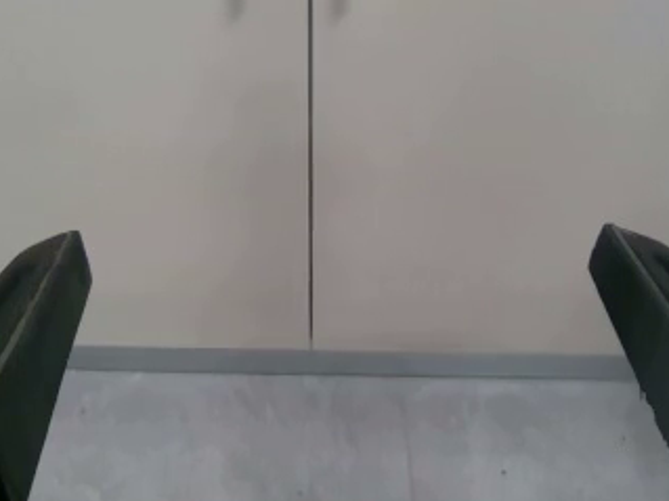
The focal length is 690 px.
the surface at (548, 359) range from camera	96 cm
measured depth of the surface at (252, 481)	89 cm
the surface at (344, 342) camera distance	88 cm
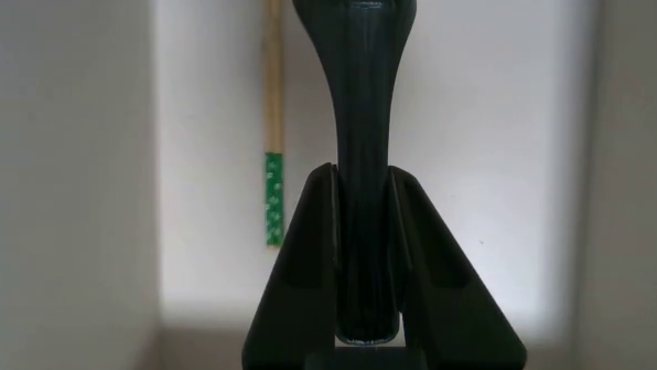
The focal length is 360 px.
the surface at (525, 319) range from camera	28 cm
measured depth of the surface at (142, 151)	26 cm
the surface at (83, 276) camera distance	21 cm
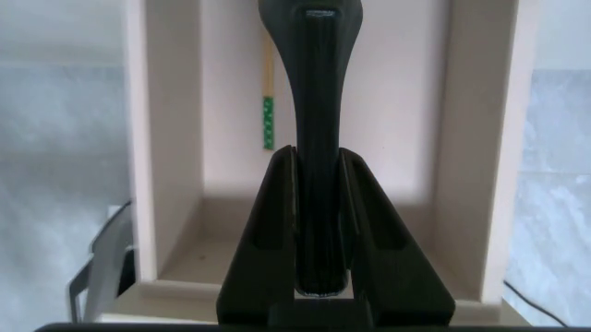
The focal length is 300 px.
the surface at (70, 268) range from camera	95 cm
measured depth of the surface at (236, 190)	43 cm
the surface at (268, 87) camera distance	40 cm
